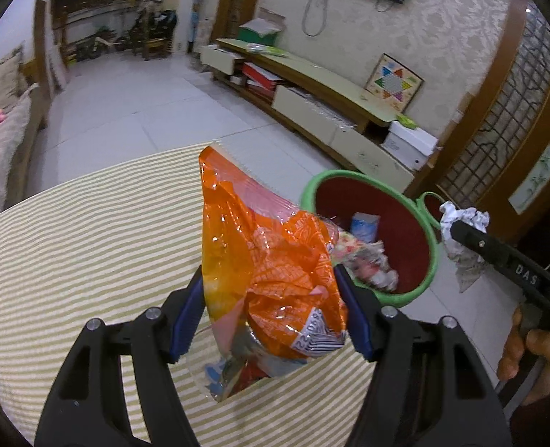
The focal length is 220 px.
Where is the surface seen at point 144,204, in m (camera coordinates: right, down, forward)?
(-0.174, -0.024, 0.261)

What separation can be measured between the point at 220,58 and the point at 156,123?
709 millimetres

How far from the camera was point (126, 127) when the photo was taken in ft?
3.374

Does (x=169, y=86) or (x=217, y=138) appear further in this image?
(x=169, y=86)

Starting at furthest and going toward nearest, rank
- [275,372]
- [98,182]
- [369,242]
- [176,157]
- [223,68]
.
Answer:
[223,68] > [369,242] > [176,157] > [98,182] > [275,372]

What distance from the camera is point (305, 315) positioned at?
8.3 cm

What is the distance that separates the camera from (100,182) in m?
0.259

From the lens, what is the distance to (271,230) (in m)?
0.101

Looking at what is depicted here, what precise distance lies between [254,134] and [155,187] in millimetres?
1051

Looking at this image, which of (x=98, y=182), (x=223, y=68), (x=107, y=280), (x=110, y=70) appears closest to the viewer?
(x=107, y=280)

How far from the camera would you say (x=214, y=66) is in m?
1.353

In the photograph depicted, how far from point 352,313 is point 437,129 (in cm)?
140.7

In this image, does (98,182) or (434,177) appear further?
(434,177)

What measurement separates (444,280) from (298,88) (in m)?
1.395

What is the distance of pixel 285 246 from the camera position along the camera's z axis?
0.098m

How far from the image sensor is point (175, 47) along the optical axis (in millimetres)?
1999

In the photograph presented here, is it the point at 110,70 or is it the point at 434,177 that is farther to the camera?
the point at 110,70

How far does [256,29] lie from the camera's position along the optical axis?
4.198 feet

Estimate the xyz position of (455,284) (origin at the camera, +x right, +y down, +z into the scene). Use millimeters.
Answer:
(1013, 358, 917)

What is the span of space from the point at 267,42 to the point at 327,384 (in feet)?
6.628

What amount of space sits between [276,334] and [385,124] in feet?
3.551

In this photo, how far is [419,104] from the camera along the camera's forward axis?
3.198 ft

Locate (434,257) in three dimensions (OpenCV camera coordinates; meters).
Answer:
(0.253, 0.058, 0.286)
